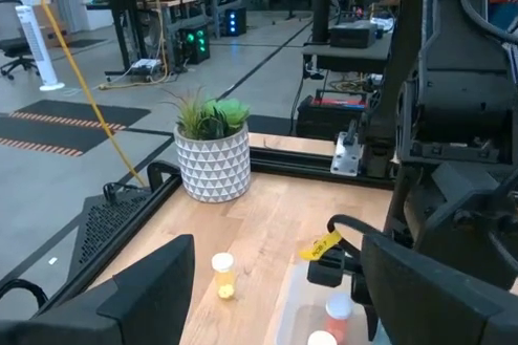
Q1. Let's figure out how wide the potted plant is. Tell me briefly.
A1. In reality, the potted plant is 120 mm wide.

Q2. Okay, and how long is the potted plant? Use a full sentence.
A2. At full length, the potted plant measures close to 175 mm.

Q3. I need to know which of the potted plant and the white cap at (322,342) is farther from the camera. Use a full sentence.
A3. Ranking the potted plant and the white cap at (322,342) by depth, the farther comes out as the potted plant.

